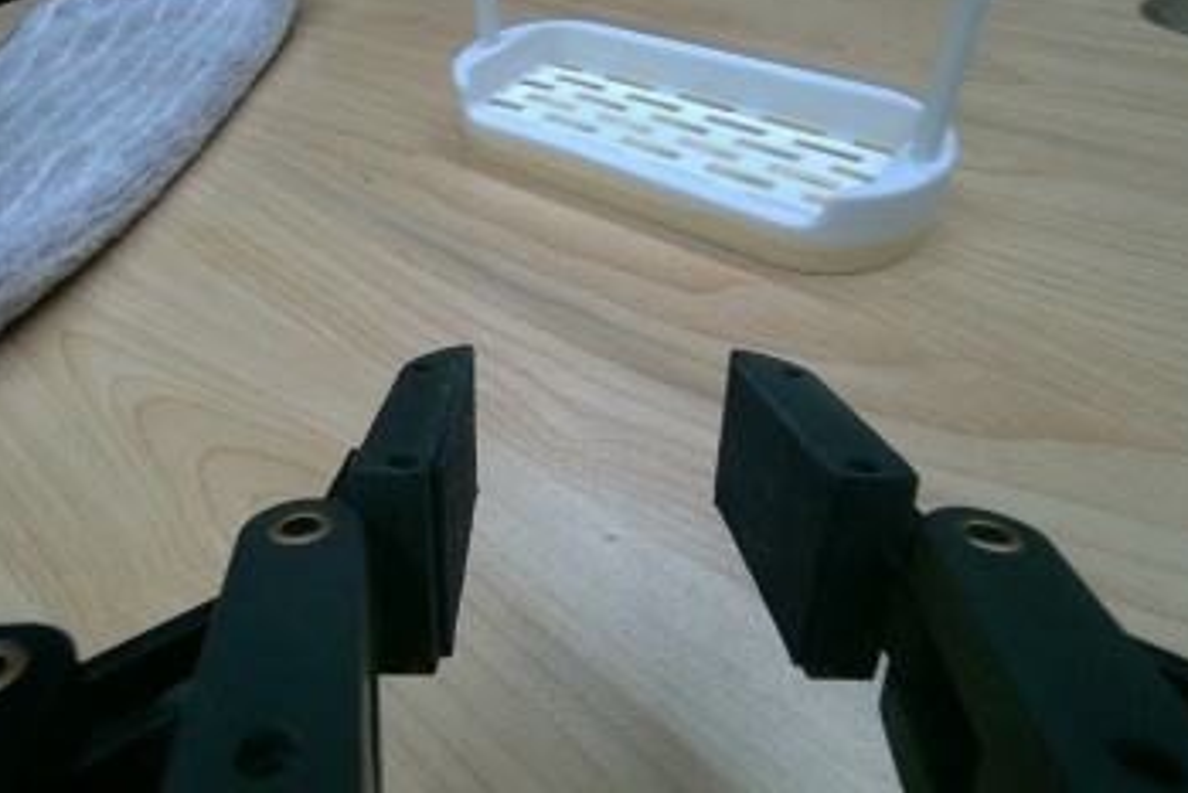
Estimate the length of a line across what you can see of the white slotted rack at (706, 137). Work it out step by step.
True span ≈ 14.8 cm
Opposite edges: (464, 124), (951, 124)
Span in the image = 951 − 464 = 487 px
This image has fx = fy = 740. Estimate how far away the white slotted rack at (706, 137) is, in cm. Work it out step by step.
Depth = focal length × true span ÷ span in the image = 740 × 14.8 ÷ 487 = 22.5 cm
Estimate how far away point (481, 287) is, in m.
0.22
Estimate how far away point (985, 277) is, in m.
0.20
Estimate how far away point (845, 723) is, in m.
0.13
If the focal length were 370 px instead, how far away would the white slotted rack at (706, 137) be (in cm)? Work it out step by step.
Depth = focal length × true span ÷ span in the image = 370 × 14.8 ÷ 487 = 11.2 cm
